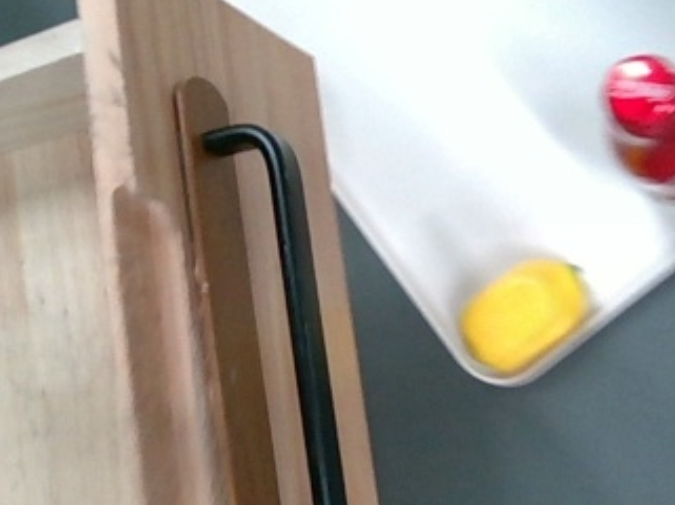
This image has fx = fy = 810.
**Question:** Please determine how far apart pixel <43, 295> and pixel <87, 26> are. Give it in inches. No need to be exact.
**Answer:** 7

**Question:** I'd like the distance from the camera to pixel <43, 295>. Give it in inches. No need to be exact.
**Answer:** 15

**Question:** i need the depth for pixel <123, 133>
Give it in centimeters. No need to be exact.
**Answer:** 21

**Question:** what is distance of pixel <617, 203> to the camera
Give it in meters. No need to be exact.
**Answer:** 0.50

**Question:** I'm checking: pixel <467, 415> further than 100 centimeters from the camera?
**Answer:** No

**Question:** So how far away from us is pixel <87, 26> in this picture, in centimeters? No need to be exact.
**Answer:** 22

